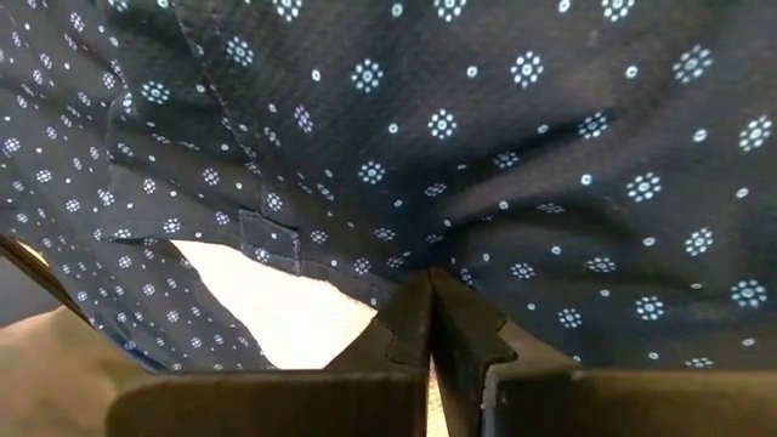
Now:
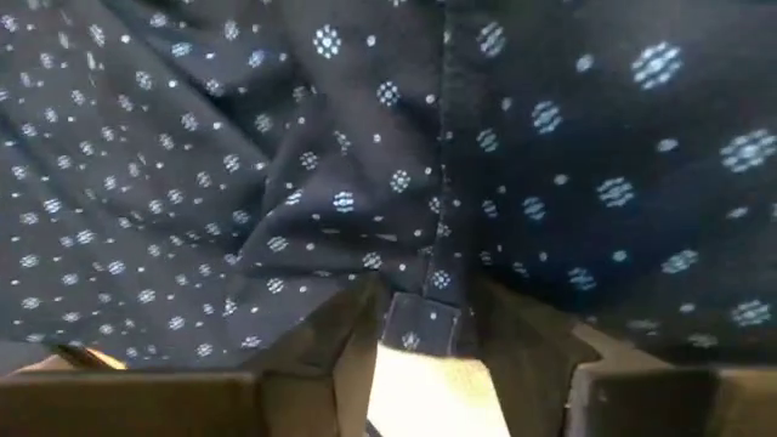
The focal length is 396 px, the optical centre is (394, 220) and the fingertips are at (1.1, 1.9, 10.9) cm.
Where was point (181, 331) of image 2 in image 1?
[78, 217]
